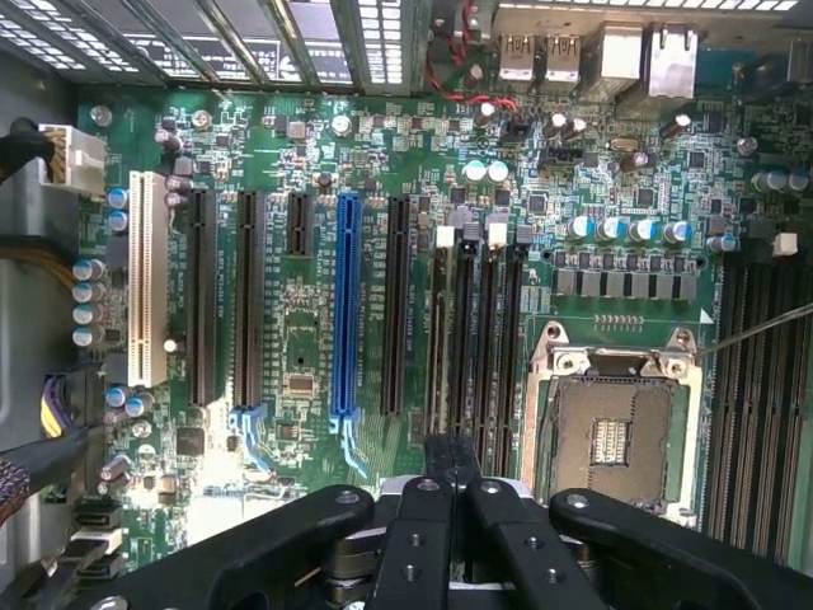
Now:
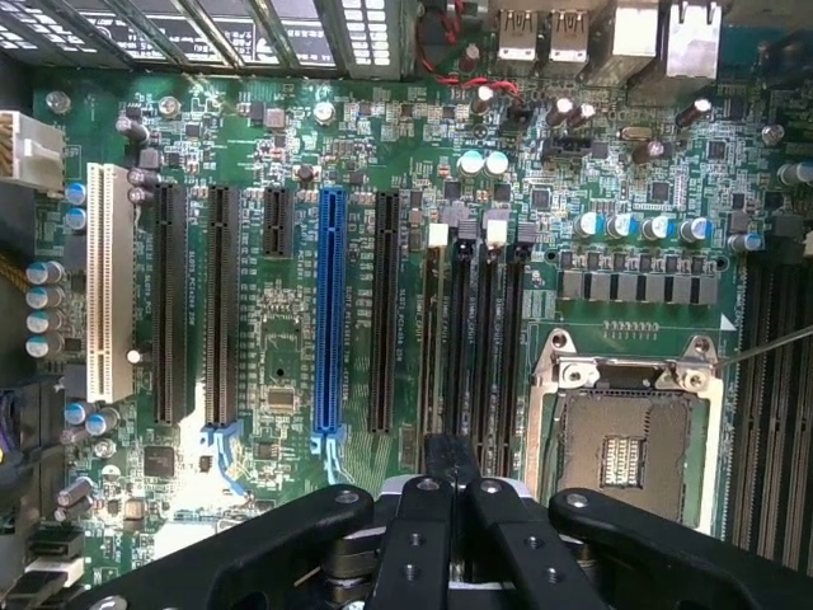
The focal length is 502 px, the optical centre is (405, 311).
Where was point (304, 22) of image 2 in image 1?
[324, 42]
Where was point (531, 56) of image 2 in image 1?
[529, 76]
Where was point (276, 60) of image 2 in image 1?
[298, 77]
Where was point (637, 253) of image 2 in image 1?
[624, 253]
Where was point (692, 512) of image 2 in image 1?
[674, 488]
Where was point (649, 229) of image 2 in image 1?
[635, 231]
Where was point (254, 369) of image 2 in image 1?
[277, 357]
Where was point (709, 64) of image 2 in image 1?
[686, 85]
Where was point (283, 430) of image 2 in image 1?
[303, 413]
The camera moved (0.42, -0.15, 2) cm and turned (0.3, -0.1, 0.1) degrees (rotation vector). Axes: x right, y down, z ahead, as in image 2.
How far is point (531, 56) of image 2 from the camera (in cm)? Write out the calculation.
In image 1: (529, 76)
Lens distortion: small
Without the rotation = (529, 76) rotated by (-0.3, 0.1, -0.1) degrees = (529, 79)
Parallax in y = 79 - 56 = 23 px
Pixels from centre = 79 - 311 = -232 px
Depth = (focal length * move down - pixels from centre * move ahead) / parallax = (502 * (-0.15) - (-232) * 2) / 23 = (-75.3 - (-464)) / 23 = 388.7 / 23 = 16.9 cm
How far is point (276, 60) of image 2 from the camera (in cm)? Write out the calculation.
In image 1: (298, 77)
Lens distortion: small
Without the rotation = (298, 77) rotated by (-0.3, 0.1, -0.1) degrees = (299, 80)
Parallax in x = 299 - 276 = 23 px
Pixels from centre = 299 - 405 = -106 px
Depth = (focal length * move right - pixels from centre * move ahead) / parallax = (502 * 0.42 - (-106) * 2) / 23 = (210.84 - (-212)) / 23 = 422.84 / 23 = 18.4 cm
